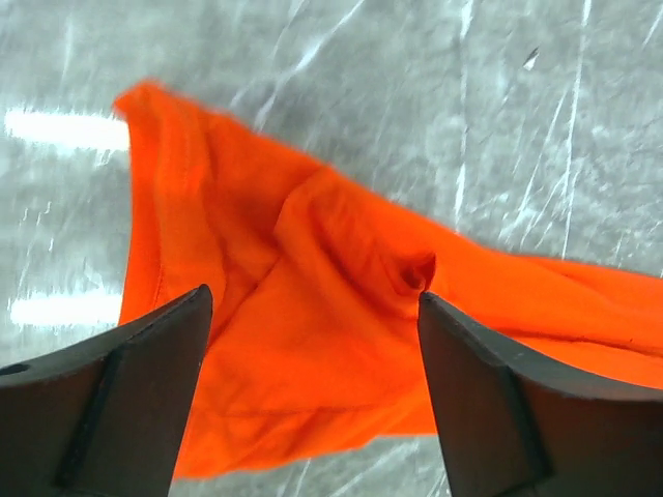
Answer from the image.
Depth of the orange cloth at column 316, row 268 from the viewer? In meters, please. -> 0.25 metres.
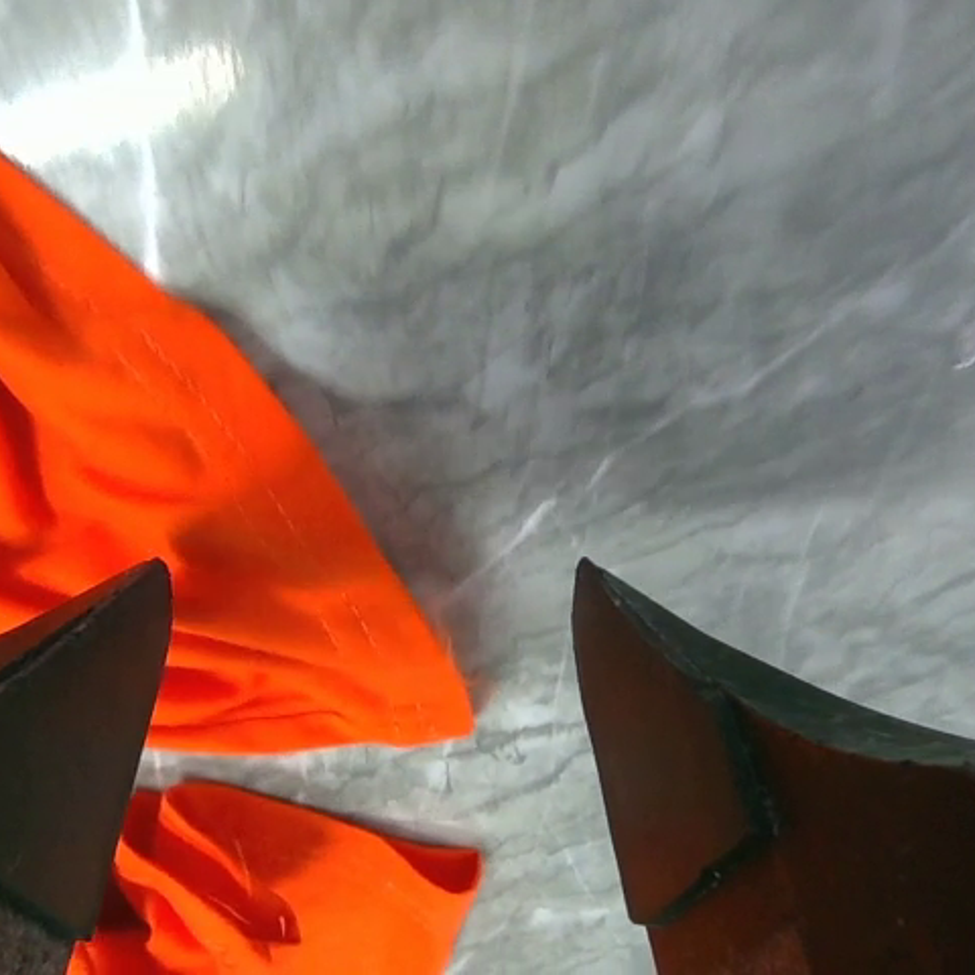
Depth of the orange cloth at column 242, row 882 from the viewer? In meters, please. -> 0.21 metres.
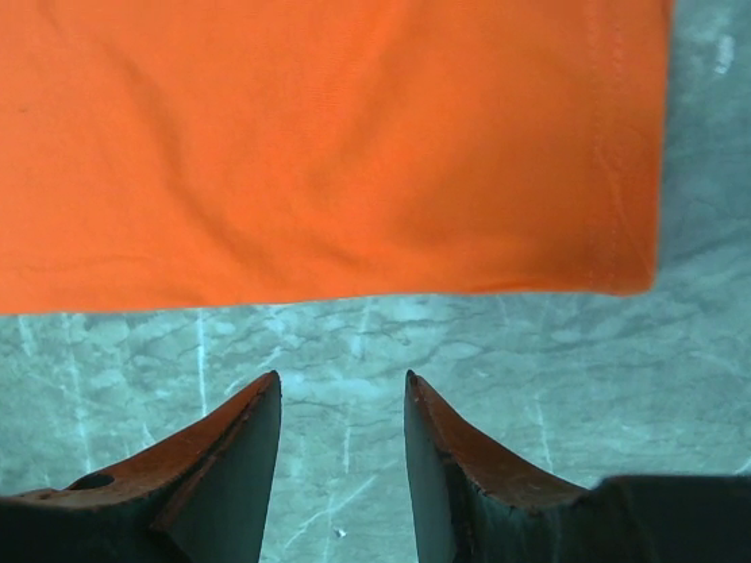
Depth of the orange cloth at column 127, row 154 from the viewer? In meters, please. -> 0.21 metres.
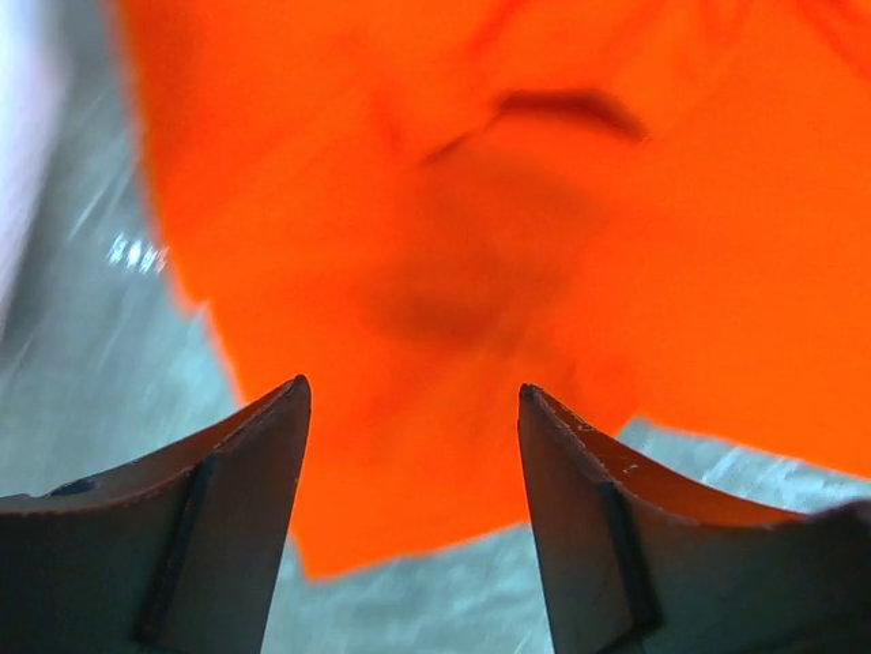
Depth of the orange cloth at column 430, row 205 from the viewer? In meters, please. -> 0.21 metres.
